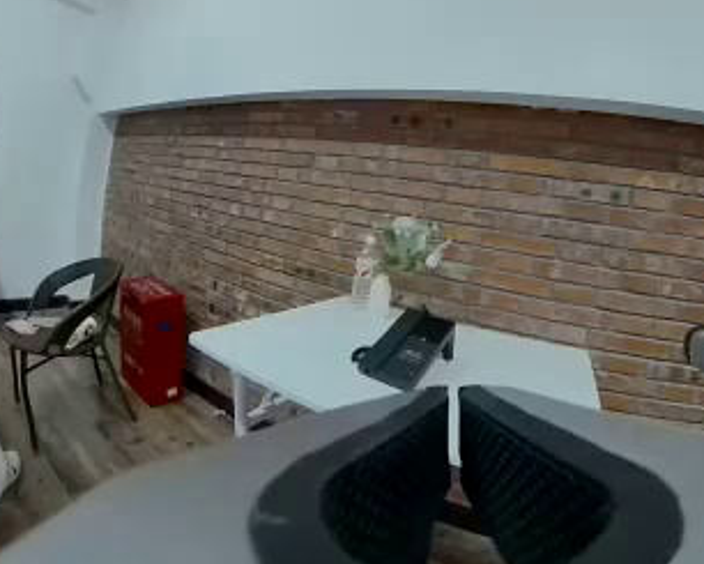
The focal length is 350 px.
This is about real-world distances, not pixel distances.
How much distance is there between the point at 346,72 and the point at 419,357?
0.925m

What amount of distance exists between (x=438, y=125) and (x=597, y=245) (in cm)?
62.7

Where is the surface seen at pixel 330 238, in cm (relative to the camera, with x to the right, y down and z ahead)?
(-8.3, -15.9, 130.0)

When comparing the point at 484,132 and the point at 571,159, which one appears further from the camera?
the point at 484,132

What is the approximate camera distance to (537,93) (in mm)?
720

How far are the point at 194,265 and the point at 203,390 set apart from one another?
2.178 feet

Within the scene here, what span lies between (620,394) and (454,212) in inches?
29.59

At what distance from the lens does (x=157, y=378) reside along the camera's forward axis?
1.779 metres

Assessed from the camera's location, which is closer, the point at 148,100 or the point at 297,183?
the point at 297,183

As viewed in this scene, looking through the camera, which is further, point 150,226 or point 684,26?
point 150,226

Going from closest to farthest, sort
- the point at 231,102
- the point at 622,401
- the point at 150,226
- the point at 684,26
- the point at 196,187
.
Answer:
1. the point at 684,26
2. the point at 622,401
3. the point at 231,102
4. the point at 196,187
5. the point at 150,226

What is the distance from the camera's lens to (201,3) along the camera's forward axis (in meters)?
1.499

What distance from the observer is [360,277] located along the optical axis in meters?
1.069

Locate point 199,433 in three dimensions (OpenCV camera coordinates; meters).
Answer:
(-0.744, 0.727, 1.664)

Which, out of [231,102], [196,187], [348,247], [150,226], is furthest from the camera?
[150,226]

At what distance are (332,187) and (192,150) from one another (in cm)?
99.1

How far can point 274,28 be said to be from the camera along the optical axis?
1201 mm

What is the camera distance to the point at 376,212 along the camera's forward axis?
1181 millimetres

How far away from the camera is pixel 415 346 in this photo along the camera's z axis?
0.692 m

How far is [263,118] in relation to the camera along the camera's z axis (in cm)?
145.6

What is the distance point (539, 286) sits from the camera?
0.908 metres

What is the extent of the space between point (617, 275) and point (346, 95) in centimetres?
105.2

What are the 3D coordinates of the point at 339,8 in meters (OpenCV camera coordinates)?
(-0.097, -0.960, 1.028)
